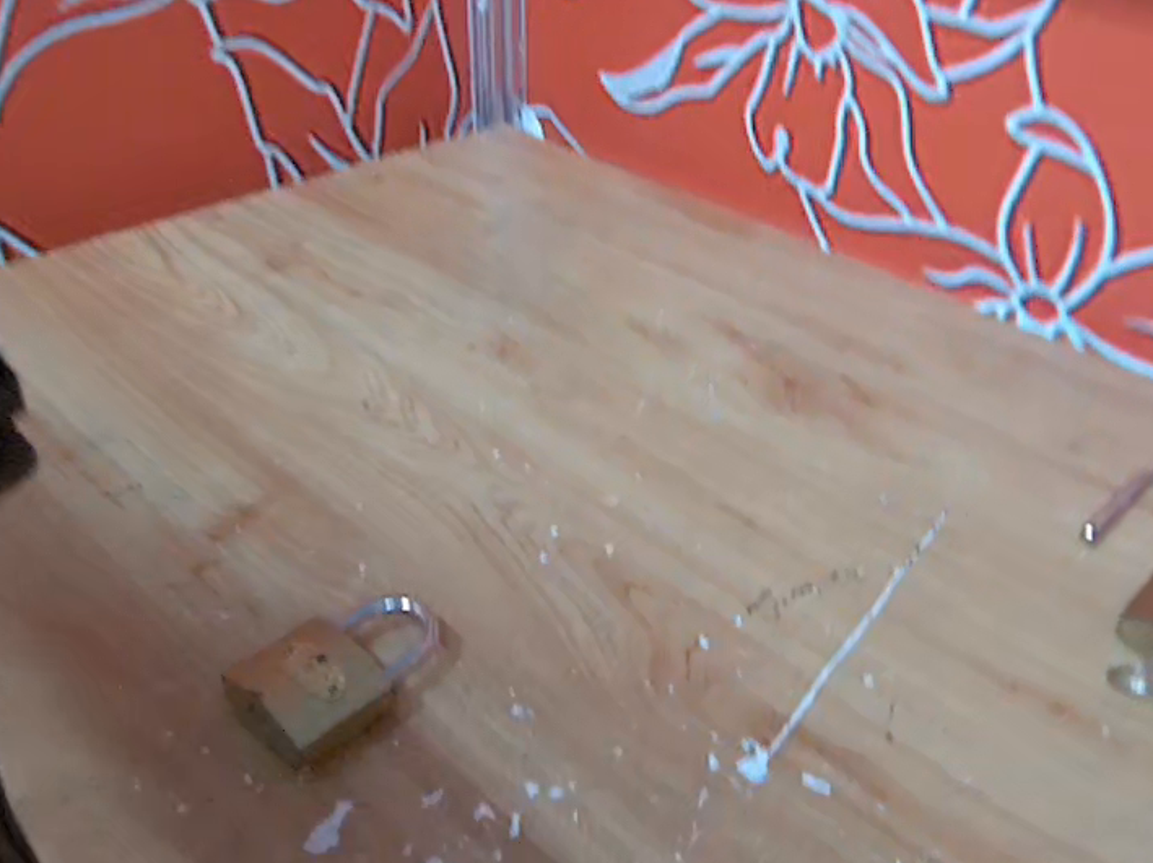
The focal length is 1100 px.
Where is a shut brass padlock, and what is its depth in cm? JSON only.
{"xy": [326, 685], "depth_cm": 37.8}
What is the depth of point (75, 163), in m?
0.744
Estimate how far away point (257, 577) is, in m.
0.446
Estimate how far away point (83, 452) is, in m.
0.515
